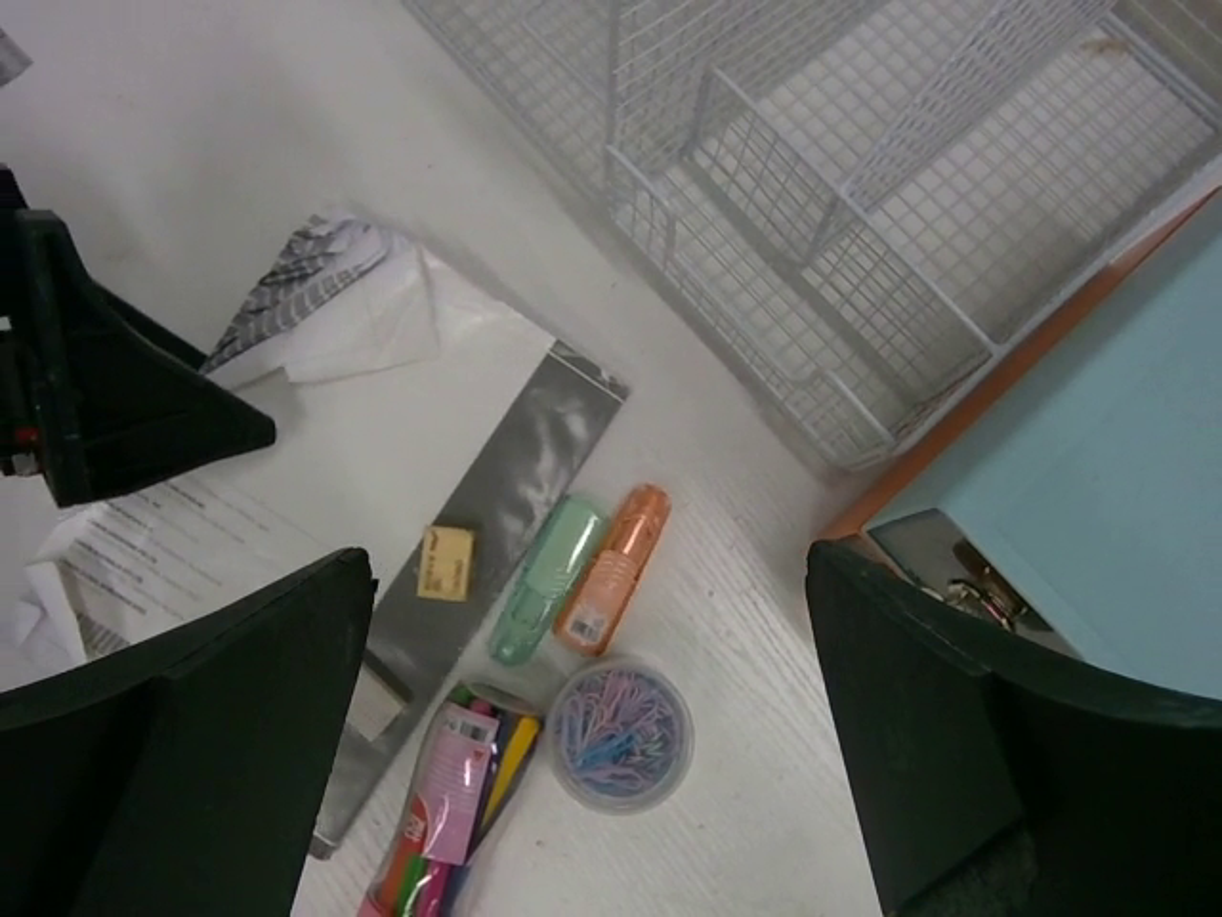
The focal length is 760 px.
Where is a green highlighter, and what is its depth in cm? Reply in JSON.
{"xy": [543, 554], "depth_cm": 36.5}
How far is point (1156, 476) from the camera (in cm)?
22.6
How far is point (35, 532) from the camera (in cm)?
36.6
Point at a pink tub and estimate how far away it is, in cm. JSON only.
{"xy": [449, 805], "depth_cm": 30.7}
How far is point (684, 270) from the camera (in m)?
0.393
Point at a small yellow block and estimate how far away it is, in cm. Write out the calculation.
Location: (445, 562)
Opposite edges: (441, 600), (449, 528)
Span in the image = √((449 − 441)² + (600 − 528)²) = 72 px
Real span ≈ 3.3 cm
Depth = focal length × real span ÷ span in the image = 760 × 3.3 ÷ 72 = 34.8 cm
